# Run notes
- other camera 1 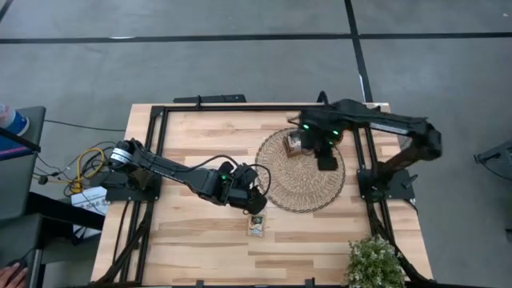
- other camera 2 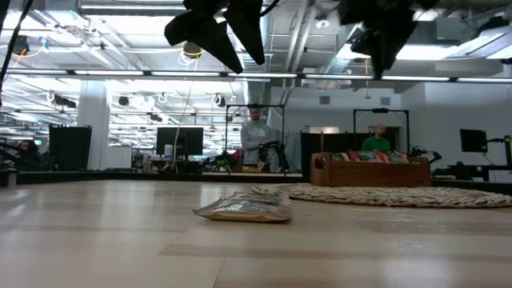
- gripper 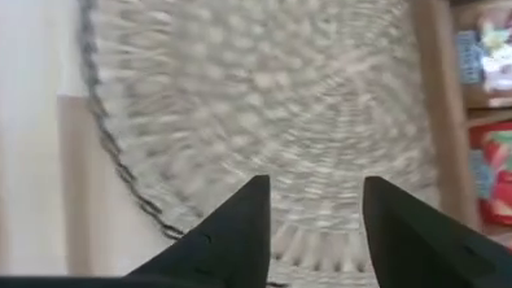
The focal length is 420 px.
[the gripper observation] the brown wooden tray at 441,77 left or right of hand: Right
